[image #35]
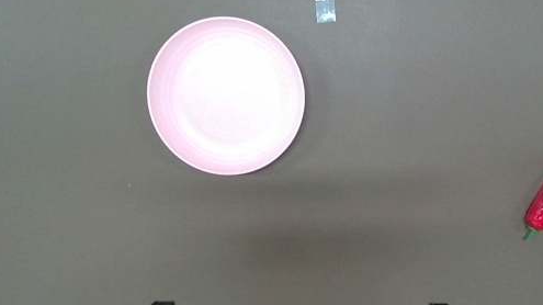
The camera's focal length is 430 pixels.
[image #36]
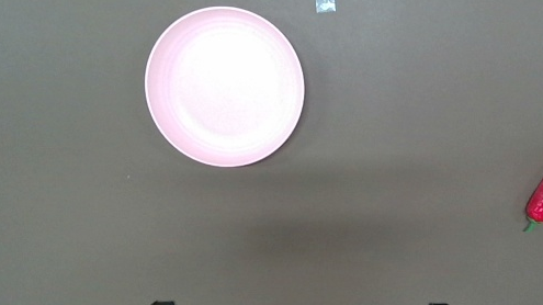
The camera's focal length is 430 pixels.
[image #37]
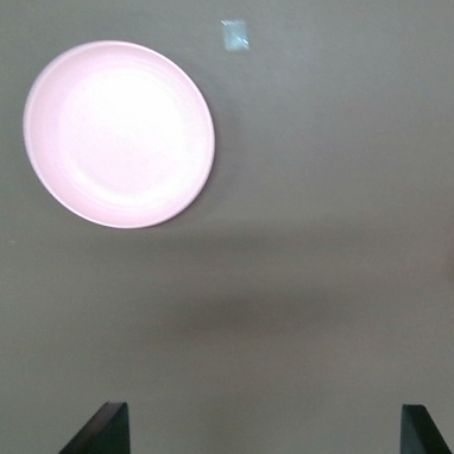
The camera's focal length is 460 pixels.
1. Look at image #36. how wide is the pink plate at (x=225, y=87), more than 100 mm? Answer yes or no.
yes
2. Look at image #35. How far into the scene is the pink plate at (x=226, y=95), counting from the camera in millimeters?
550
